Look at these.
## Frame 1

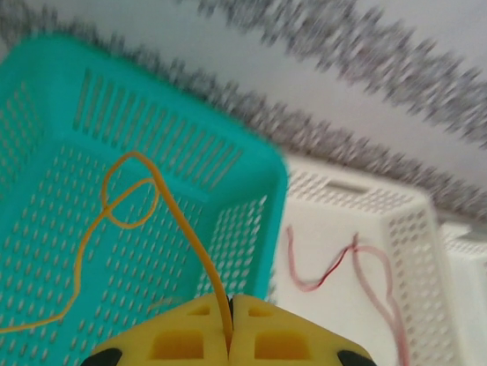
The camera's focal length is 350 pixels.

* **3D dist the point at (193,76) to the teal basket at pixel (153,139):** 7.7 centimetres.
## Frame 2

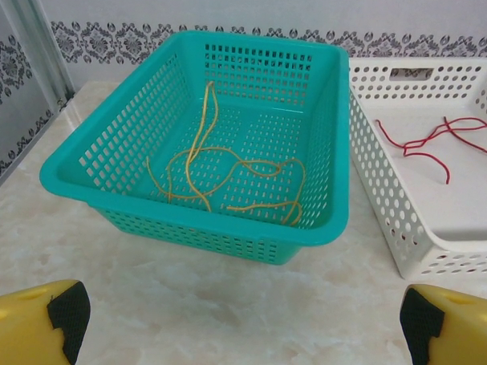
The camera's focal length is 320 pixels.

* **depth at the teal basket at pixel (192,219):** 23.6 centimetres.
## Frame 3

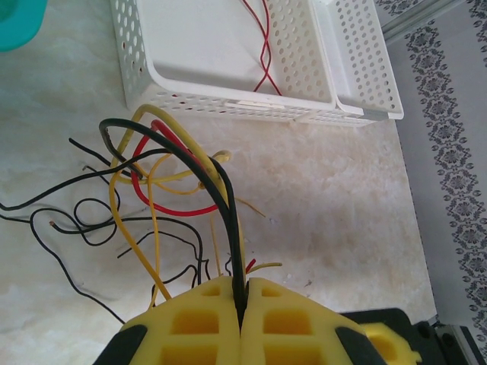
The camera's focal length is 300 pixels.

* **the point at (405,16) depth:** 73.0 centimetres.
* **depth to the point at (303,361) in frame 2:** 26.4 centimetres.
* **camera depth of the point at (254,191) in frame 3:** 37.9 centimetres.
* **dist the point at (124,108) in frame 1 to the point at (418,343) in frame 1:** 45.6 centimetres.
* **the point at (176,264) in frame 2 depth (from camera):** 32.5 centimetres.
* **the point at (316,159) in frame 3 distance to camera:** 47.4 centimetres.
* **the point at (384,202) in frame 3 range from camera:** 57.9 centimetres.
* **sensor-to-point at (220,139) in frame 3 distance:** 36.3 centimetres.
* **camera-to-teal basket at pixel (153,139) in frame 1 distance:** 35.7 centimetres.
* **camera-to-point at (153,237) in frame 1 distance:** 36.4 centimetres.
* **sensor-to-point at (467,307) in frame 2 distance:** 7.5 centimetres.
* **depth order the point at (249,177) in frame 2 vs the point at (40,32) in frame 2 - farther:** The point at (40,32) in frame 2.
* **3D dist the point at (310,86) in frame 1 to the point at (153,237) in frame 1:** 22.5 centimetres.
